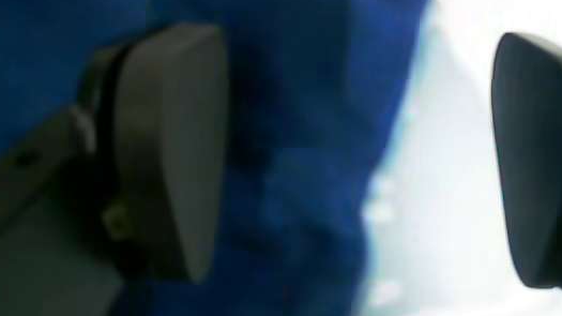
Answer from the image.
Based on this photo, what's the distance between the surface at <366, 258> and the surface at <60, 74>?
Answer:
about 9.9 cm
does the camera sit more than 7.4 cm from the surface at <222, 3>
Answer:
yes
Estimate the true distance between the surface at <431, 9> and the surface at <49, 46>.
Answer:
about 9.6 cm
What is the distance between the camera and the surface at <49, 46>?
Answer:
about 14.7 cm
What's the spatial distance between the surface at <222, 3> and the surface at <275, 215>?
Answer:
about 5.7 cm
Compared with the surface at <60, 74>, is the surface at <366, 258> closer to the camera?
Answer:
no
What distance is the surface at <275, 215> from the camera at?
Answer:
about 15.9 cm
